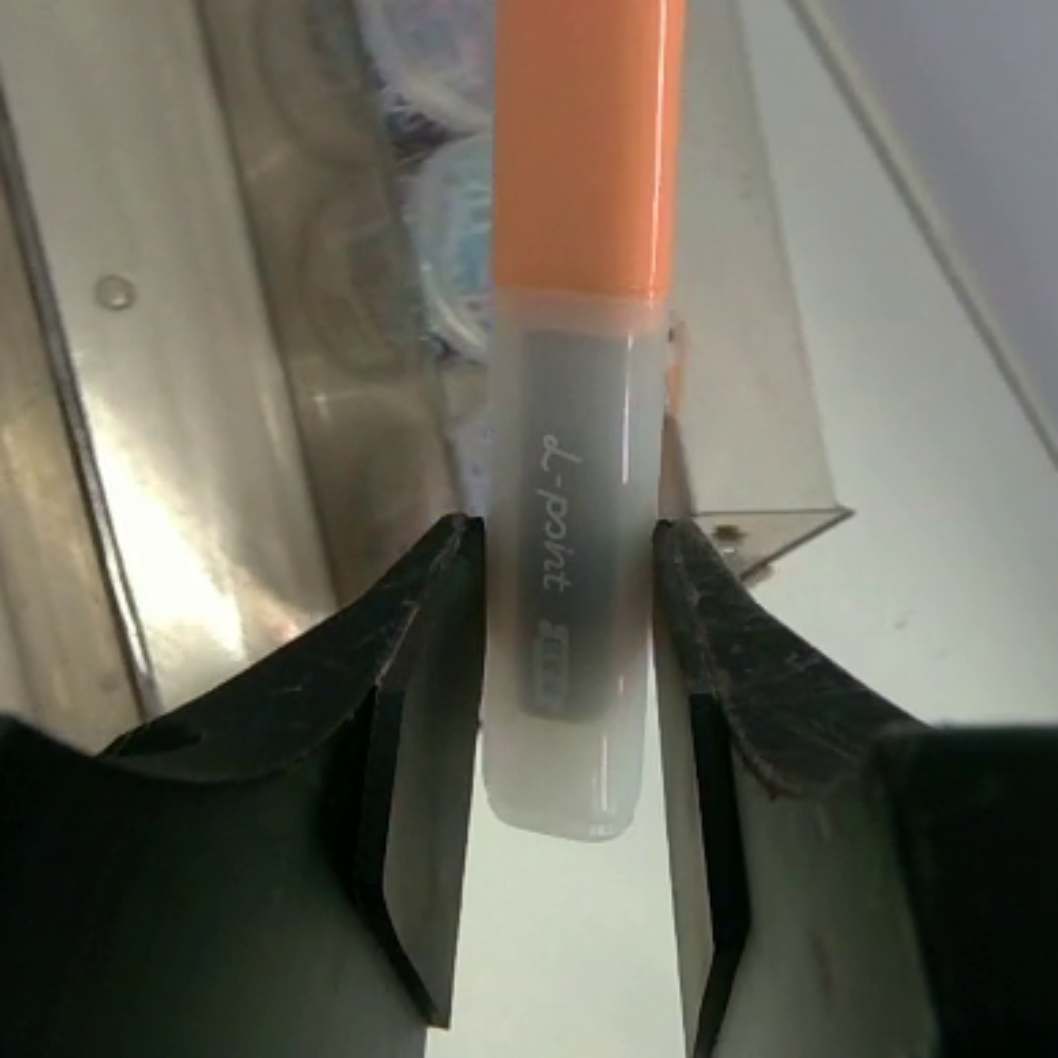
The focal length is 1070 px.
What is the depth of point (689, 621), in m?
0.103
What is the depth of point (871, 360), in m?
0.514
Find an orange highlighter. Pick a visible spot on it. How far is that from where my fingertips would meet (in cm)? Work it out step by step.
Where the fingertips would meet: pixel (569, 539), depth ≈ 14.9 cm
Orange highlighter: pixel (588, 20), depth ≈ 12.6 cm
Forward = object depth - fingertip depth = 12.6 - 14.9 = -2.3 cm
Right of the fingertips ≈ 0.3 cm
Down from the fingertips ≈ -6.4 cm
Straight-line distance = √(forward² + right² + down²) = √((-2.3)² + 0.3² + (-6.4)²) = 6.8 cm
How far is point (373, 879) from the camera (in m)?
0.076
